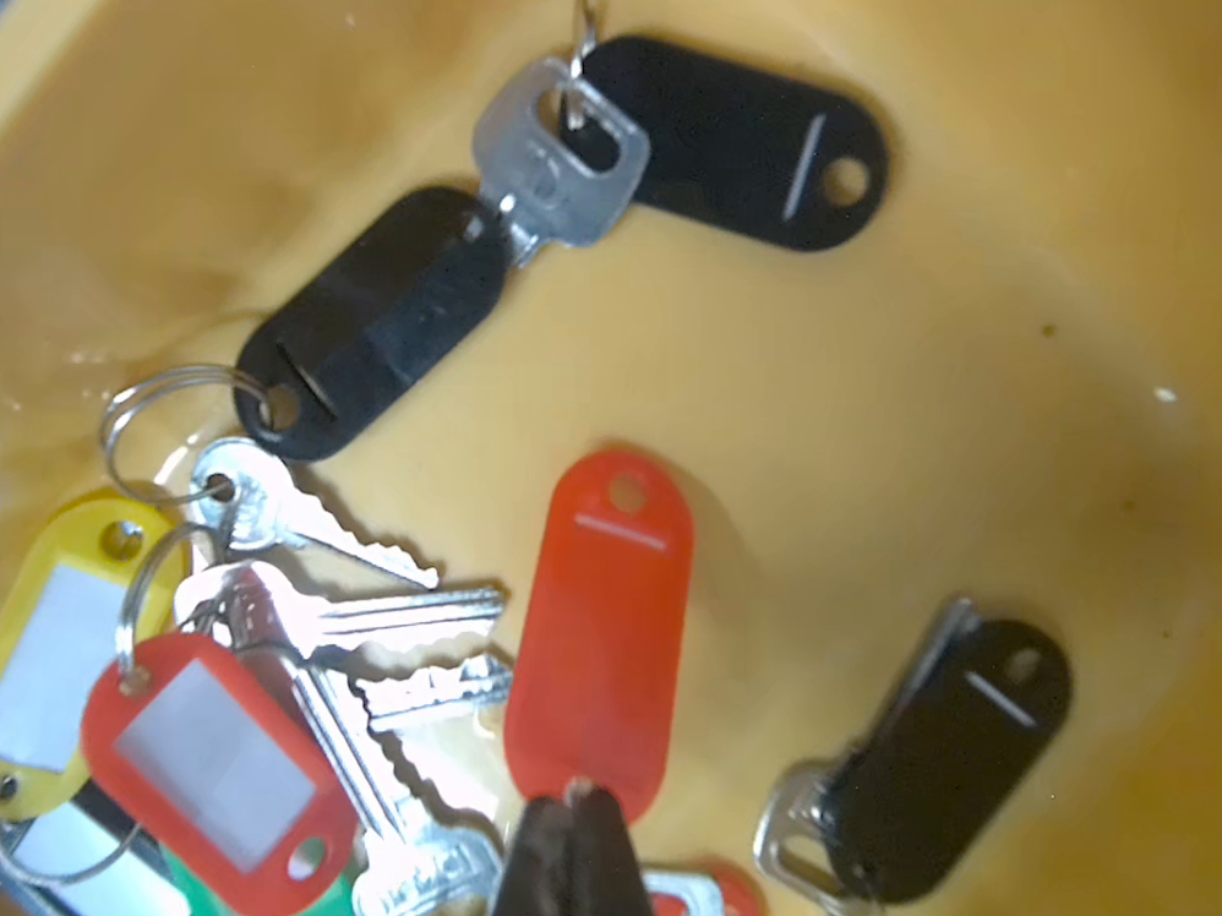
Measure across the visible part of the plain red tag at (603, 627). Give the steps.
Actual span: about 2.2 cm
Edges: (527, 612), (682, 644)
Span in the image = sqrt((682 - 527)^2 + (644 - 612)^2) = 158 px
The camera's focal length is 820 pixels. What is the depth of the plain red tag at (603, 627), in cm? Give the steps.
Depth = focal length * actual span / span in the image = 820 * 2.2 / 158 = 11.4 cm
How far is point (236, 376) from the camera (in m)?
0.123
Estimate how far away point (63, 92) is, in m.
0.070
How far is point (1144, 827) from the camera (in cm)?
11.9
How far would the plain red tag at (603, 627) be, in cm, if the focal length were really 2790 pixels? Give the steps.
Depth = focal length * actual span / span in the image = 2790 * 2.2 / 158 = 38.8 cm
